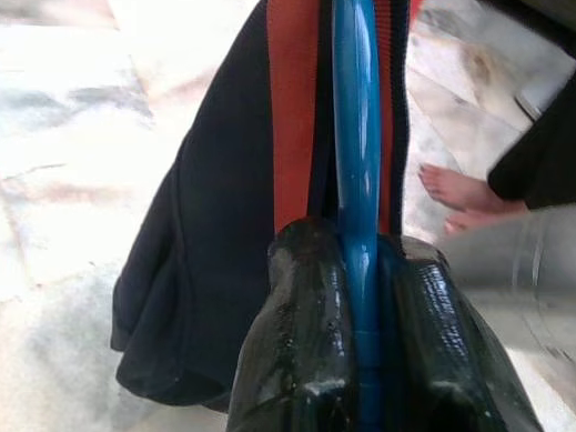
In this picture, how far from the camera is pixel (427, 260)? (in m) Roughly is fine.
0.08 meters
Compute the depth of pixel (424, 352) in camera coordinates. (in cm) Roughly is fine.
6 centimeters
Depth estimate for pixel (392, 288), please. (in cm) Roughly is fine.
7 centimeters
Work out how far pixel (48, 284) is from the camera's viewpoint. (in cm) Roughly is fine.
72 centimeters
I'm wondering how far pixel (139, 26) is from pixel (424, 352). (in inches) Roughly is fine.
44 inches
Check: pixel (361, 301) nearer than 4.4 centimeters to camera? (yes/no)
no
